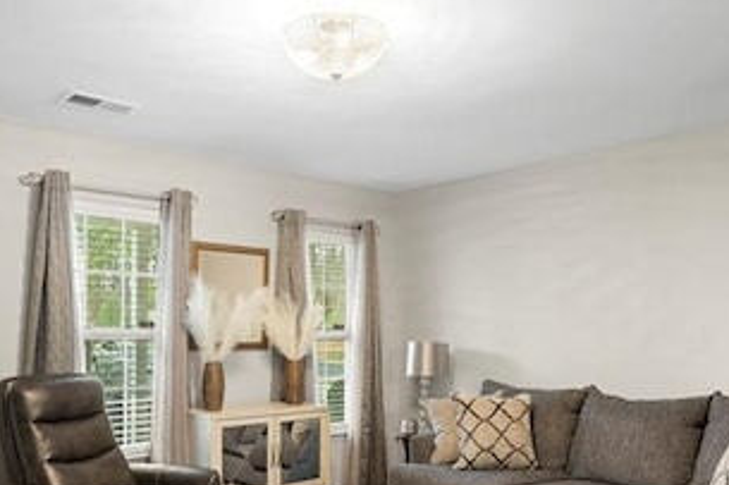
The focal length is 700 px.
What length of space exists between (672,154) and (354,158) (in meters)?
1.99

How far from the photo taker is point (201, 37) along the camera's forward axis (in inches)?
112

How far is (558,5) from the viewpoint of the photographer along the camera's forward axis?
2595mm

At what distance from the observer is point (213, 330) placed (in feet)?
14.7

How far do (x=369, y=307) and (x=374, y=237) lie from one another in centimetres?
56

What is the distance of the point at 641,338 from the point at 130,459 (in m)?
3.26

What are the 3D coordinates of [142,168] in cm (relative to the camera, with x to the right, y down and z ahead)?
(-138, -44, 439)

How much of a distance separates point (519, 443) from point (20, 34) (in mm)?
3309

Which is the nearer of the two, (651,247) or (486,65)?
(486,65)

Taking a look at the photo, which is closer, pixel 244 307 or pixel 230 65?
pixel 230 65

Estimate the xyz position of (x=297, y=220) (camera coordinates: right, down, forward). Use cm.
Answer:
(-49, -14, 510)

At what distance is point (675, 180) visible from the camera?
4.23 meters

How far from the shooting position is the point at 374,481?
5.28 meters

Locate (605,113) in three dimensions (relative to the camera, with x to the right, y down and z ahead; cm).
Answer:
(130, -68, 385)

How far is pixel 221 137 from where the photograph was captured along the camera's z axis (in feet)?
14.0

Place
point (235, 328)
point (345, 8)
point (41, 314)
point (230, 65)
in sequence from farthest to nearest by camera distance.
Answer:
point (235, 328) > point (41, 314) > point (230, 65) > point (345, 8)

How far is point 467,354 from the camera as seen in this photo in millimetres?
5319

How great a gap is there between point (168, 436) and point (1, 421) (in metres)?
1.06

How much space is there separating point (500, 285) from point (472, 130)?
4.68 feet

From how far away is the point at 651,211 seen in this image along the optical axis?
14.2 ft

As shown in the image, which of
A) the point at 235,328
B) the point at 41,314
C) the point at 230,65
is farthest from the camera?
the point at 235,328

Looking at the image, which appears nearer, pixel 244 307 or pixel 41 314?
pixel 41 314

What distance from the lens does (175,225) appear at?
4.42 m
